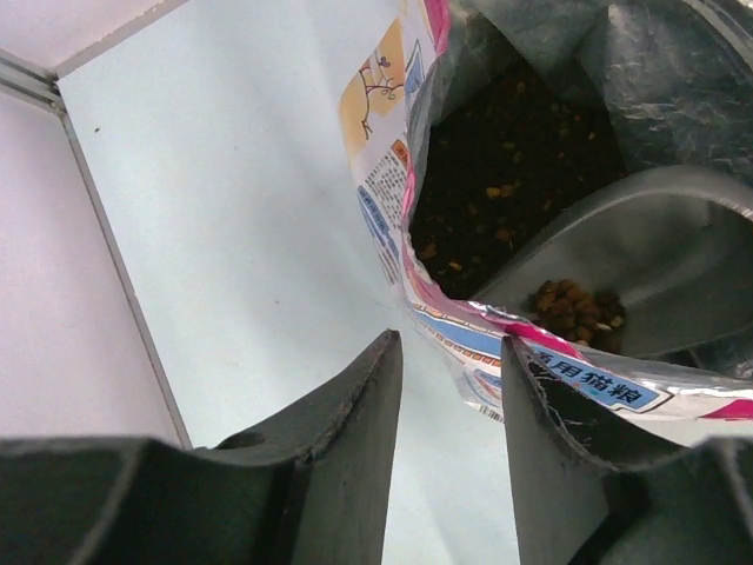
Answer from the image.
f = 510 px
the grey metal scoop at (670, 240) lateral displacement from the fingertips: Right by 0.088 m
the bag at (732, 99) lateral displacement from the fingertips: Right by 0.116 m
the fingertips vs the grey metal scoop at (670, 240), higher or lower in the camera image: Lower
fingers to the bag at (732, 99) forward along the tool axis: 0.106 m
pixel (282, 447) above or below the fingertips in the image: Below
